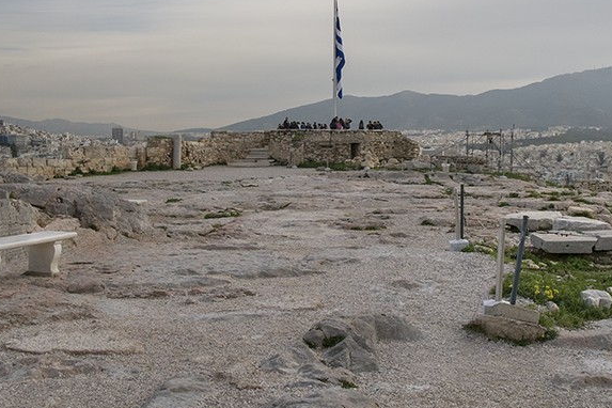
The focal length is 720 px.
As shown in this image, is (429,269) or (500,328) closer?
(500,328)

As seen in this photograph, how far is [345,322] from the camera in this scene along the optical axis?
22.5 feet

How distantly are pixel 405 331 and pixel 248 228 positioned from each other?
736cm

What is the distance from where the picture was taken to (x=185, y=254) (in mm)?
11165

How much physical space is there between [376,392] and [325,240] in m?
7.20

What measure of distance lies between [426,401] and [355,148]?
29.1 meters

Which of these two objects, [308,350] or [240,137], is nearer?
[308,350]

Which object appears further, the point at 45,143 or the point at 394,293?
the point at 45,143

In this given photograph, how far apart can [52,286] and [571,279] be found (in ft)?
21.4

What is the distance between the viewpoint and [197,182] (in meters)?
24.0

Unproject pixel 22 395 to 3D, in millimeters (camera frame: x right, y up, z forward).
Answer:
(-2078, -1405, 5362)

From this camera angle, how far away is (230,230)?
1352 centimetres

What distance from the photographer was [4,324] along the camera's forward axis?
7.02 meters

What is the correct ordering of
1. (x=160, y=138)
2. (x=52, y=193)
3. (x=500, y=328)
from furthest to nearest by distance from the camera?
(x=160, y=138), (x=52, y=193), (x=500, y=328)

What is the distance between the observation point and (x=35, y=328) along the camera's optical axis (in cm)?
697

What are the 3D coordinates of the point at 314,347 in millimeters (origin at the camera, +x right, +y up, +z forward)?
(78, -1296, 6544)

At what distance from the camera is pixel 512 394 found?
552cm

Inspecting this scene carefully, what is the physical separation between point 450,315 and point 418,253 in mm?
3689

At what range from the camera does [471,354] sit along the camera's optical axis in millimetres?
6527

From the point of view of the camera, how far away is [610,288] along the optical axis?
8895 mm

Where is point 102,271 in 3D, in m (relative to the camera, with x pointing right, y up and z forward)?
(-2.75, -0.91, 9.75)

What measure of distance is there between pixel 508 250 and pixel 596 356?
16.4ft

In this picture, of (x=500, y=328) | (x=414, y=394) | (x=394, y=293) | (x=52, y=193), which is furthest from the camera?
(x=52, y=193)
